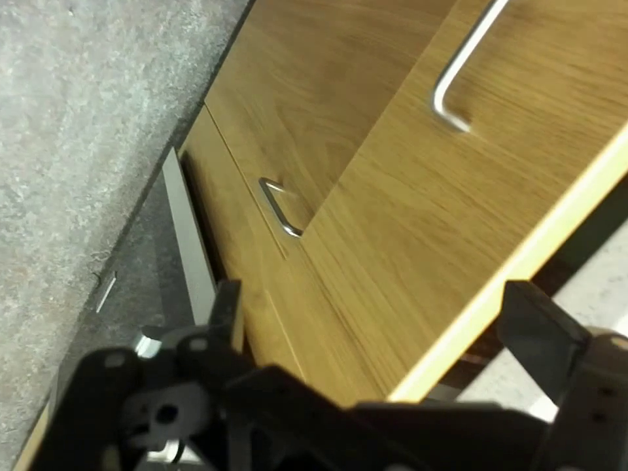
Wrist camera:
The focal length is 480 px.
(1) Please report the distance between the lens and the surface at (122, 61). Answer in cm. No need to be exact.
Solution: 87 cm.
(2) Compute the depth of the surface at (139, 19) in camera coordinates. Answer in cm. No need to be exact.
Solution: 85 cm.
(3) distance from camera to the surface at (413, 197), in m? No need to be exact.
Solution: 0.27 m.
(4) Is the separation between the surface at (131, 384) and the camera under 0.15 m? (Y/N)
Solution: Y.
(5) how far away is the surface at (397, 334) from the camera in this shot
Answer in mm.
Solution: 248 mm.
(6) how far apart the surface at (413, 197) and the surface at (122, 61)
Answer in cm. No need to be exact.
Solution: 79 cm.
